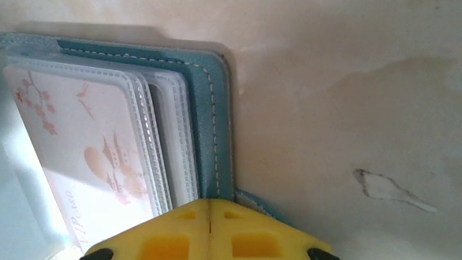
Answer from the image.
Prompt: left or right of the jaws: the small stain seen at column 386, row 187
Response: right

